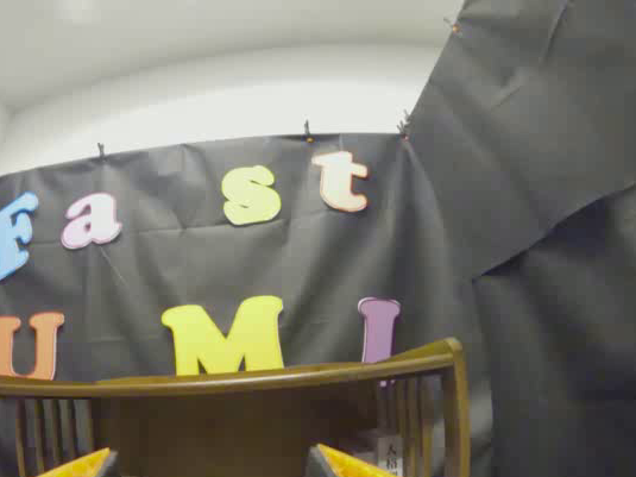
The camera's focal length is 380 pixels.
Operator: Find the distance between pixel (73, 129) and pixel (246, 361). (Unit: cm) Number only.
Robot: 207.5
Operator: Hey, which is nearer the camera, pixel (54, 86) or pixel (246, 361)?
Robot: pixel (246, 361)
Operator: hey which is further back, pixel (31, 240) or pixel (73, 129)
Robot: pixel (73, 129)
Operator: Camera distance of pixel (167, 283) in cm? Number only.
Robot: 107.3
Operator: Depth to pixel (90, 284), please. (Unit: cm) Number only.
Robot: 102.7
